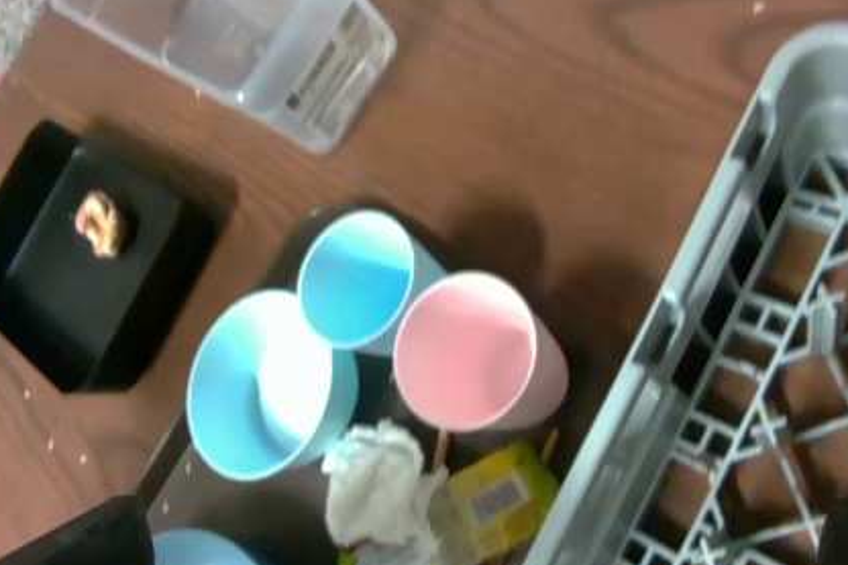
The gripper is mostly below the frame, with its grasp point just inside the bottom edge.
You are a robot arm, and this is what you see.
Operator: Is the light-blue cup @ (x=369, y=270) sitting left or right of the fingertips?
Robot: left
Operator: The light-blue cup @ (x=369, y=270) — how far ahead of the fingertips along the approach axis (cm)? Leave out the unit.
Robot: 29.7
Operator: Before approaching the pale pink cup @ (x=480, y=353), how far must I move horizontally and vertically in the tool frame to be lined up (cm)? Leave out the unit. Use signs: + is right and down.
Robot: -0.7, 10.4
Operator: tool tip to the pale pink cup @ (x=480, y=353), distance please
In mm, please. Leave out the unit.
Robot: 270
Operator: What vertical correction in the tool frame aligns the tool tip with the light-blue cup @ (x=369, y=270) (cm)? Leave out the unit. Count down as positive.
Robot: 7.4
